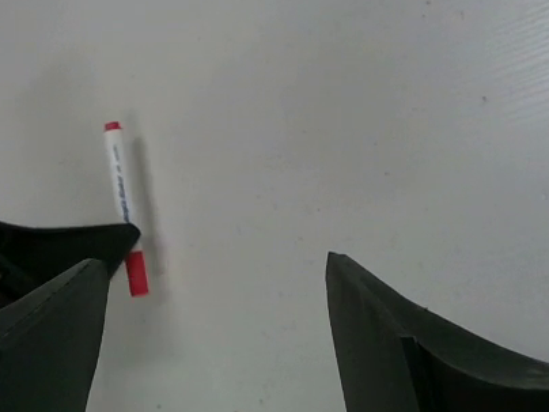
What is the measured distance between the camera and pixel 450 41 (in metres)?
0.273

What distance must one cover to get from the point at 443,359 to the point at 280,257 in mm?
251

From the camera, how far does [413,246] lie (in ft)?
0.934

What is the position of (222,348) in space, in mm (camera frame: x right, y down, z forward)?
(-35, 94, 354)

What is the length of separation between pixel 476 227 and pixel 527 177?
3.3 cm

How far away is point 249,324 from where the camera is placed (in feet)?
1.120

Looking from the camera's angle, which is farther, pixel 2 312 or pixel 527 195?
pixel 527 195

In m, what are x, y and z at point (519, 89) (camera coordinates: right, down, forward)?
(0.114, -0.054, 0.257)

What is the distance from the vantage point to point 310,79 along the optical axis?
1.036 feet

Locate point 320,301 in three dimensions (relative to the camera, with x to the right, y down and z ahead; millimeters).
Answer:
(26, 55, 315)

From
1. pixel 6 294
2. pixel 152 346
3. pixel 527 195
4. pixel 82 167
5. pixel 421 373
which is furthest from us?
pixel 82 167

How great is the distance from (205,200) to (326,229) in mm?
91

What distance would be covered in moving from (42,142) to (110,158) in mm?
115

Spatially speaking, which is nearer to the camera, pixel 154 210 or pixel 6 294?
pixel 6 294

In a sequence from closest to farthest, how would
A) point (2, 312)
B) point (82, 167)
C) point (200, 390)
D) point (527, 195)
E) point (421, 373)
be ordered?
point (421, 373) < point (2, 312) < point (527, 195) < point (200, 390) < point (82, 167)

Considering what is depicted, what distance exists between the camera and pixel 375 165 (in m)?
0.295

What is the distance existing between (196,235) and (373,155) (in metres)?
0.135

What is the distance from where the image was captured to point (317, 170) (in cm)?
31.5

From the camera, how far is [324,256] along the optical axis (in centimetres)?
31.3

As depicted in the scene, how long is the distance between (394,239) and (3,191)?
383mm

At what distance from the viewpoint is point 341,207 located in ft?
1.005

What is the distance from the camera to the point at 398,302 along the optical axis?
0.108 metres

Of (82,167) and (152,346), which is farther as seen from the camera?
(82,167)
